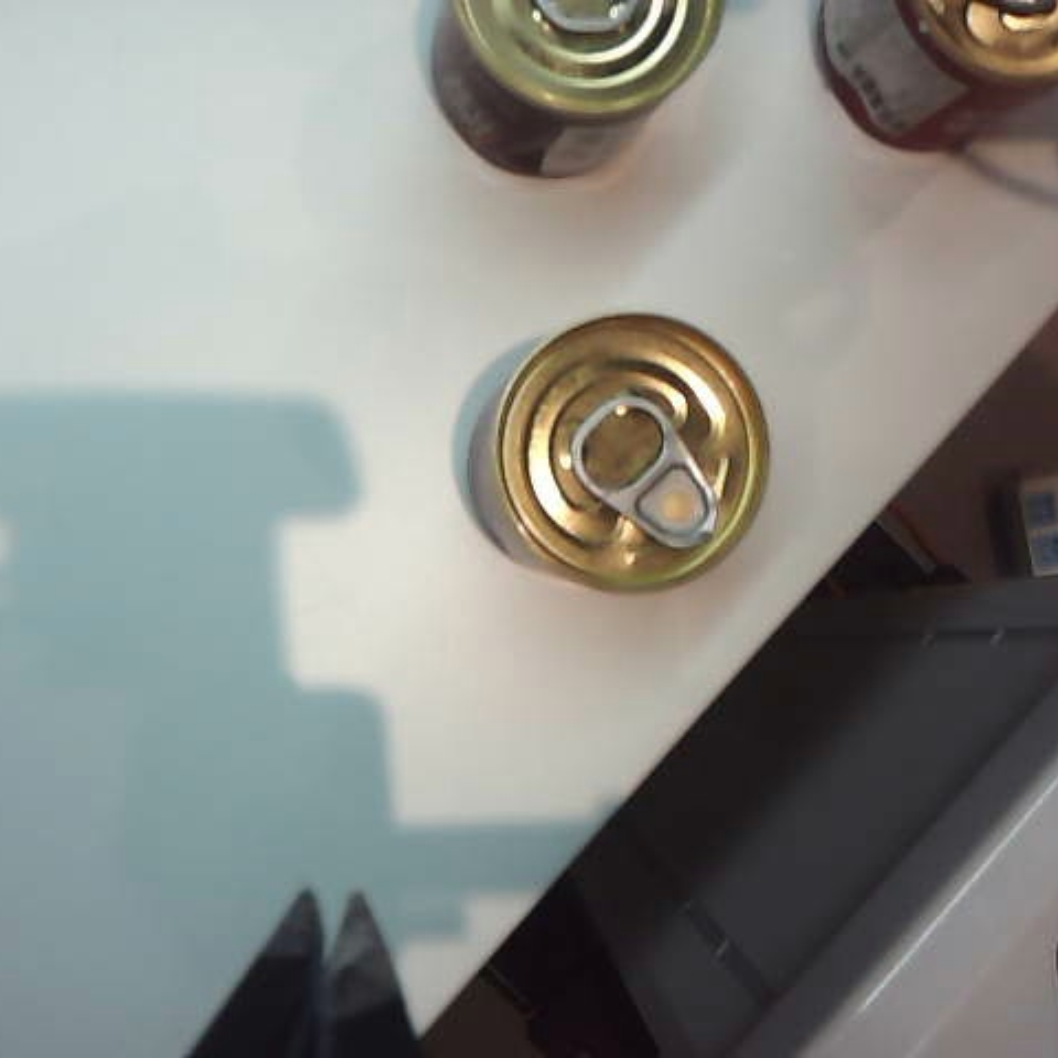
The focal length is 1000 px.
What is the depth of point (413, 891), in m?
0.221
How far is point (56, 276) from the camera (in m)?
0.214
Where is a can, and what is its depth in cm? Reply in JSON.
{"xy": [620, 452], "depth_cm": 19.4}
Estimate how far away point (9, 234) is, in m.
0.214
